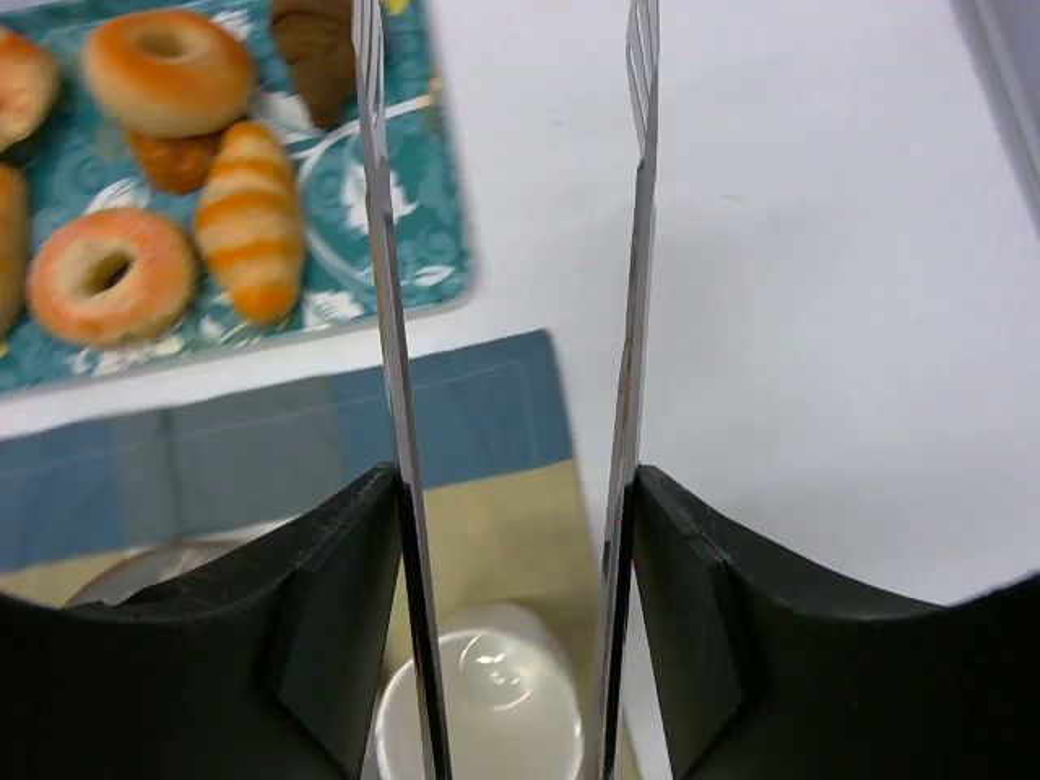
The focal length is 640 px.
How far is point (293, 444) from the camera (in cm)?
38.4
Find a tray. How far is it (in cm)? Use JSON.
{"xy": [77, 163], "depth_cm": 42.0}
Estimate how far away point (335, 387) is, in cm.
38.9
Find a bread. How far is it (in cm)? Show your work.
Position in the image: (247, 220)
Edge pixels: (235, 124), (260, 323)
Apparent size = sqrt((260 - 235)^2 + (323 - 124)^2) = 201 px
True size ≈ 12.6 cm
Distance = focal length * true size / apparent size = 640 * 12.6 / 201 = 40.1 cm
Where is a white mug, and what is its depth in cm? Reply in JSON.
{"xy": [511, 697], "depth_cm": 33.7}
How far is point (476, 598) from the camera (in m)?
0.36
